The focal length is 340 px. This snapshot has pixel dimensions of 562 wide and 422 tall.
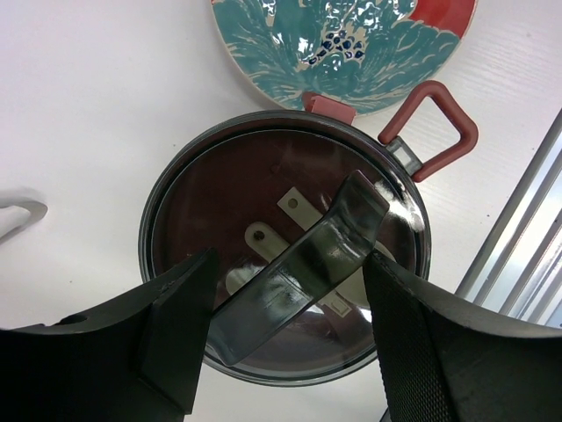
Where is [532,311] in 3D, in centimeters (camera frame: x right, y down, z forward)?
(25.8, 10.5, 35.5)

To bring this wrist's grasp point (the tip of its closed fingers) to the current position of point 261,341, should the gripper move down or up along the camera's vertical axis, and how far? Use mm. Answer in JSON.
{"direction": "down", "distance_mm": 33}

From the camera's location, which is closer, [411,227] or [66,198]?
[411,227]

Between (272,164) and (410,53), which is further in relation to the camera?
(410,53)

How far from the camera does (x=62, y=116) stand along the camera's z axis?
13.10 inches

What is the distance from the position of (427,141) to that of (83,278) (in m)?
0.387

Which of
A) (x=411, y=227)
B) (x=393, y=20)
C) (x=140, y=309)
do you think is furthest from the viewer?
(x=393, y=20)

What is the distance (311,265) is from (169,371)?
6.1 centimetres

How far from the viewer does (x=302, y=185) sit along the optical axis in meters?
0.171

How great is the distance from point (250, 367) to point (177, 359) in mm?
95

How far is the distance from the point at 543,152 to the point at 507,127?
43 mm

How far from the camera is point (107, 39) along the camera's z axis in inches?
12.30

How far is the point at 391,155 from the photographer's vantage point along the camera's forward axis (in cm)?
15.0

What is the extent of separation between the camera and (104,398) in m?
0.066

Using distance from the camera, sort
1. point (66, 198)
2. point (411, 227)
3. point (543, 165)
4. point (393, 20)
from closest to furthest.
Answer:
1. point (411, 227)
2. point (393, 20)
3. point (543, 165)
4. point (66, 198)

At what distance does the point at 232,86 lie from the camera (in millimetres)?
317

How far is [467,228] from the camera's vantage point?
13.32 inches

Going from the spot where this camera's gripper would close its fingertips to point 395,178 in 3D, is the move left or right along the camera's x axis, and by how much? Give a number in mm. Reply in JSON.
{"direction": "right", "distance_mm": 48}

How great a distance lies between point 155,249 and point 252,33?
210mm

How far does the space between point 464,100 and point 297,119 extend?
23.4cm

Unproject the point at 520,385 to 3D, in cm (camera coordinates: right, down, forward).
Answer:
(3.6, 2.7, 5.2)

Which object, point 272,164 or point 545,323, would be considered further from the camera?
point 545,323

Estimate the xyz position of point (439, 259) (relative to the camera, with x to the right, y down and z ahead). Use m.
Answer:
(0.157, 0.049, 0.348)

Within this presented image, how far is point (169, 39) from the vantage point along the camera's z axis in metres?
0.310

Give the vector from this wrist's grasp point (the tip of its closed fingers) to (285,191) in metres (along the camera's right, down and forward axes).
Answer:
(-0.001, -0.029, 0.024)

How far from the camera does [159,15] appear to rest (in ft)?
1.001

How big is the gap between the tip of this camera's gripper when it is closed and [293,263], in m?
0.019
